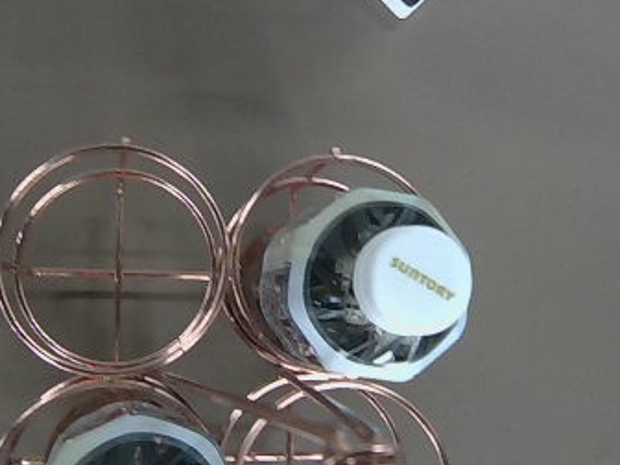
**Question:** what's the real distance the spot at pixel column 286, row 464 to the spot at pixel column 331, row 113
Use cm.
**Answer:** 19.1 centimetres.

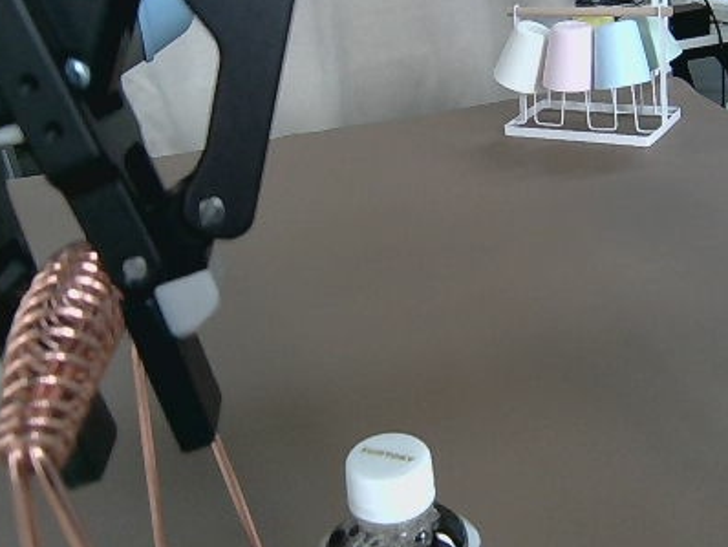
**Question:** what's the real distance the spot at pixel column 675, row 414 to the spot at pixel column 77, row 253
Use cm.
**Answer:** 54.2 centimetres.

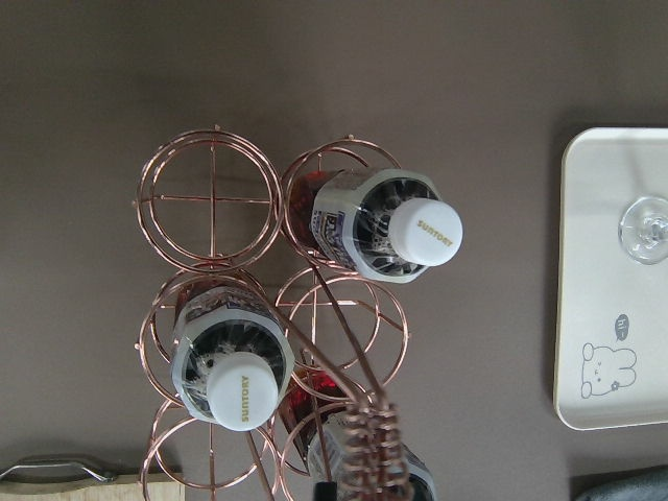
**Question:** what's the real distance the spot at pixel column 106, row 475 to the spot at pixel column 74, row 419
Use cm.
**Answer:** 5.9 centimetres.

